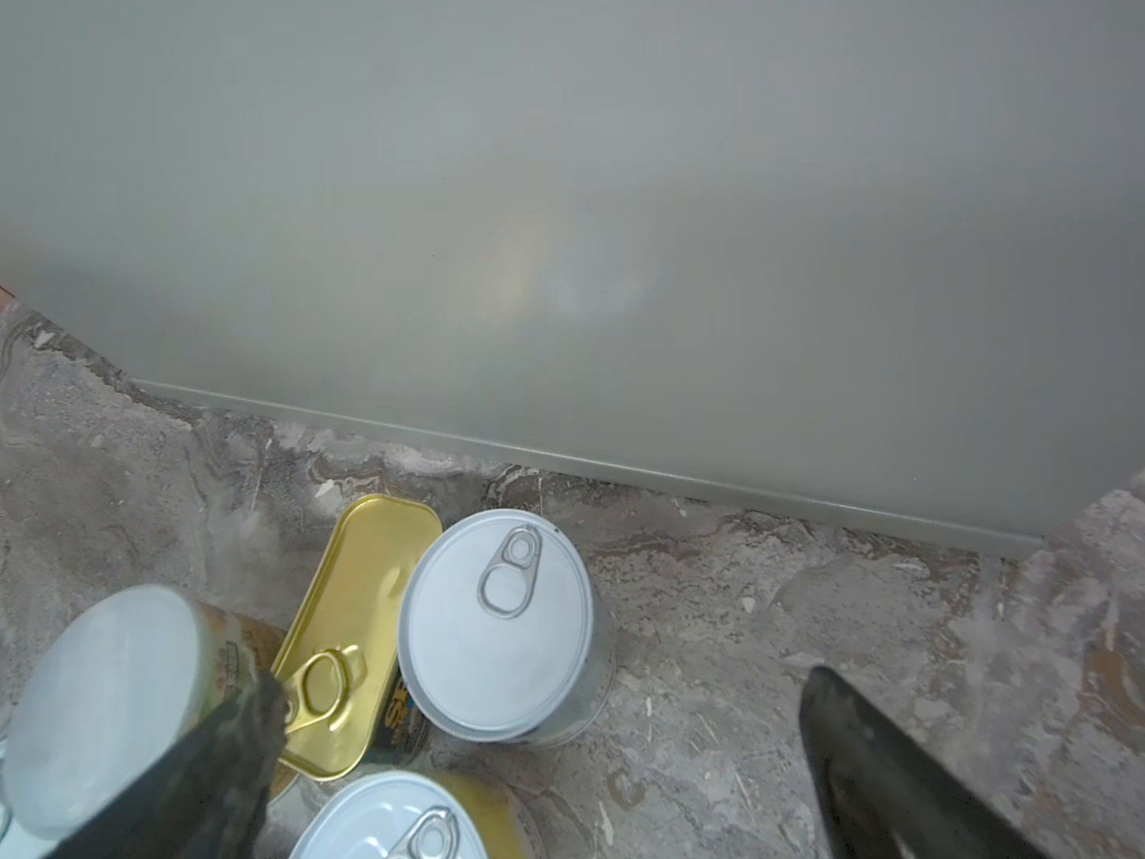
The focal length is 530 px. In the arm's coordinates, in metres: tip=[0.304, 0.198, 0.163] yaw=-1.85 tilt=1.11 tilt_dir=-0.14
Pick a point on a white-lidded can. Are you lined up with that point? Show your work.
White-lidded can: at (508, 634)
Where the gripper would land if lowered vertically: (636, 752)
Offset right in the picture ~ -0.034 m
Offset up in the picture ~ 0.032 m
Picture right, in the arm's axes = (cos(yaw), sin(yaw)) = (cos(-1.85), sin(-1.85)) = (-0.276, -0.961)
Picture up, in the arm's axes = (-sin(yaw), cos(yaw)) = (0.961, -0.276)
Move = offset right * picture right + offset up * picture up = -0.034 * (-0.276, -0.961) + 0.032 * (0.961, -0.276) = (0.040, 0.024) m
Goal = tip + move = (0.304, 0.198) + (0.040, 0.024) = (0.344, 0.222) m
Length of the move = sqrt(0.040**2 + 0.024**2) = 0.047 m
Lined up (within 0.02 m)? 0.047 >= 0.02, so no
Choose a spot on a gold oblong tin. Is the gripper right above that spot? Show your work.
Gold oblong tin: at (387, 529)
Where the gripper would land if lowered vertically: (636, 752)
Offset right in the picture ~ -0.096 m
Offset up in the picture ~ 0.080 m
Picture right, in the arm's axes = (cos(yaw), sin(yaw)) = (cos(-1.85), sin(-1.85)) = (-0.276, -0.961)
Picture up, in the arm's axes = (-sin(yaw), cos(yaw)) = (0.961, -0.276)
Move = offset right * picture right + offset up * picture up = -0.096 * (-0.276, -0.961) + 0.080 * (0.961, -0.276) = (0.103, 0.070) m
Goal = tip + move = (0.304, 0.198) + (0.103, 0.070) = (0.407, 0.268) m
Length of the move = sqrt(0.103**2 + 0.070**2) = 0.125 m
Lined up (within 0.02 m)? 0.125 >= 0.02, so no
